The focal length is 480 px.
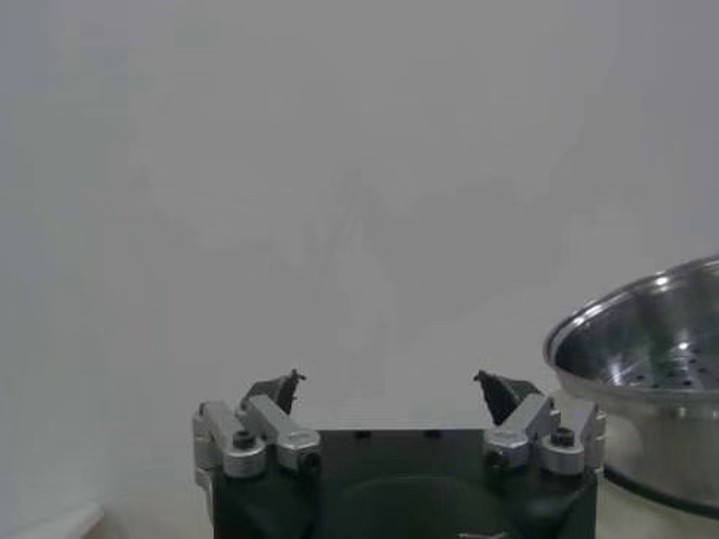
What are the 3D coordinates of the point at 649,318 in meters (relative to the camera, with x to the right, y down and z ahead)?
(0.277, 0.047, 0.454)

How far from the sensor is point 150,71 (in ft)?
1.997

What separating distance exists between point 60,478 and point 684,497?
74.6cm

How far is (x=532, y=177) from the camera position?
2.024ft

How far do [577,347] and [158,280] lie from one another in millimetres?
509

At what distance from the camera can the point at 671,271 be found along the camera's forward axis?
45.9cm

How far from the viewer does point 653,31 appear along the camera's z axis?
60.1 cm

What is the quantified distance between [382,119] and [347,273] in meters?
0.202

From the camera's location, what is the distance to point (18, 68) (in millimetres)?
608

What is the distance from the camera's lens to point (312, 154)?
2.029 feet

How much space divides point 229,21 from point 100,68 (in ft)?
0.570

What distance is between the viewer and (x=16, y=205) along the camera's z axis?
62.7 cm

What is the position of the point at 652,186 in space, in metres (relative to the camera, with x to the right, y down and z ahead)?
(0.378, -0.107, 0.614)

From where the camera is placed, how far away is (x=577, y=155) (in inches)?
24.16

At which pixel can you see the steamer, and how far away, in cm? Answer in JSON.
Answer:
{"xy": [713, 350], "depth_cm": 41.9}
